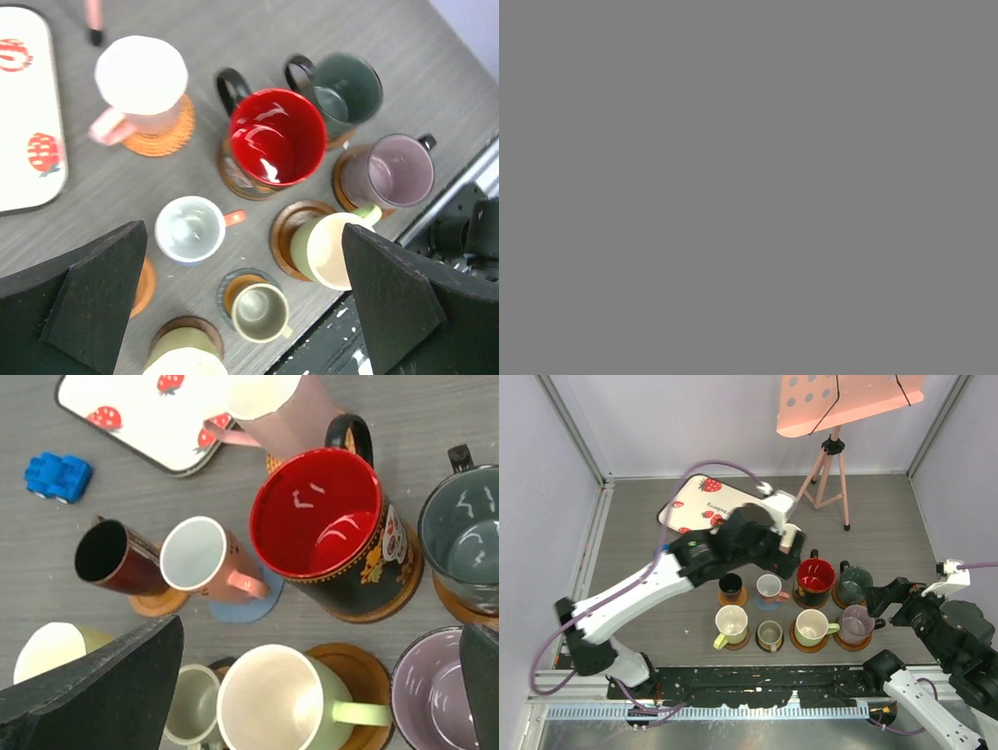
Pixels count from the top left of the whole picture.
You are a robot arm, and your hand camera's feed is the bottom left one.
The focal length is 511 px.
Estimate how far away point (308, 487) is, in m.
0.42
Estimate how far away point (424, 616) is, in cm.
44.0
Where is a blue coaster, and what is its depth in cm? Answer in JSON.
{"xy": [238, 609], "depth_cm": 51.1}
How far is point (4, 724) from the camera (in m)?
0.07
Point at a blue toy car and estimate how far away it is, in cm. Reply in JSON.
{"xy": [60, 475], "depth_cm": 66.3}
